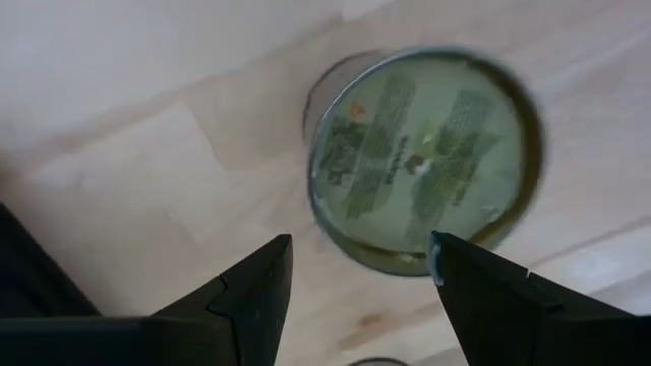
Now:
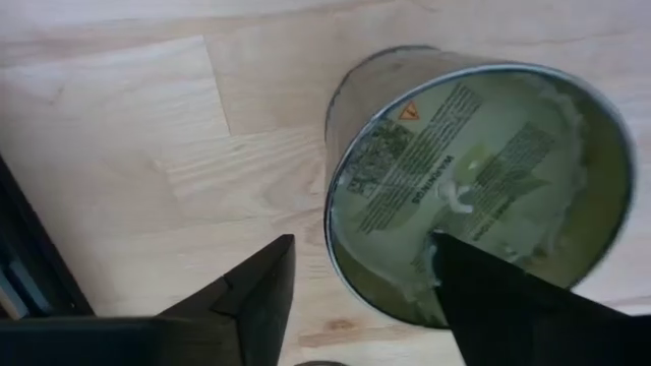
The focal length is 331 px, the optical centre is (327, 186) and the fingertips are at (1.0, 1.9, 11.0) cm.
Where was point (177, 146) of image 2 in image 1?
[184, 197]
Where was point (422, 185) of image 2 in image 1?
[390, 166]
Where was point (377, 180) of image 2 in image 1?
[350, 170]
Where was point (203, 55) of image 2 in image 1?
[189, 115]
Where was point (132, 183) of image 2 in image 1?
[155, 238]
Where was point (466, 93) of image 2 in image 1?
[397, 81]
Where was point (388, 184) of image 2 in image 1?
[360, 172]
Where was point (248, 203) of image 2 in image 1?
[257, 230]
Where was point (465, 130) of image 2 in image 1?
[411, 111]
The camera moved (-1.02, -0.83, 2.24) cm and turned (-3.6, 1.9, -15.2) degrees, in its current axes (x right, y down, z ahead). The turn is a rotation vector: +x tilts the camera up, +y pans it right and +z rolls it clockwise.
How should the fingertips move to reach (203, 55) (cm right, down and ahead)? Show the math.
In image 1: (189, 115)
Lens distortion: small
Without the rotation = (189, 115) rotated by (3.6, -1.9, 15.2) degrees = (200, 55)
Disparity in x = 200 - 203 = -3 px, too small to triangulate
Estimated depth ≈ 15.3 cm
Right of the camera = (x - centre x) * depth / focal length = (203 - 327) * 15.3 / 331 = -5.7 cm
Down from the camera = (y - centre y) * depth / focal length = (55 - 186) * 15.3 / 331 = -6.1 cm
Offset = (right, down, depth) - fingertips = (-5.7, -6.1, 15.3) - (1.0, 1.9, 11.0) = (-6.7, -8.0, 4.3) cm
Between the fingers? no
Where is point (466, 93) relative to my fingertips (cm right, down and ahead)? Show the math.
In image 1: (397, 81)
Lens distortion: small
Without the rotation = (397, 81) rotated by (3.6, -1.9, 15.2) degrees = (415, 80)
Disparity in x = 415 - 466 = -51 px
Pixels from centre = 415 - 327 = 88 px
Depth = (focal length * move right - pixels from centre * move ahead) / disparity = (331 * (-1.02) - 88 * 2.24) / (-51) = (-337.62 - 197.12) / (-51) = -534.74 / (-51) = 10.5 cm
Right of the camera = (x - centre x) * depth / focal length = (466 - 327) * 10.5 / 331 = 4.4 cm
Down from the camera = (y - centre y) * depth / focal length = (93 - 186) * 10.5 / 331 = -3.0 cm
Offset = (right, down, depth) - fingertips = (4.4, -3.0, 10.5) - (1.0, 1.9, 11.0) = (3.4, -4.9, -0.5) cm
Between the fingers? no
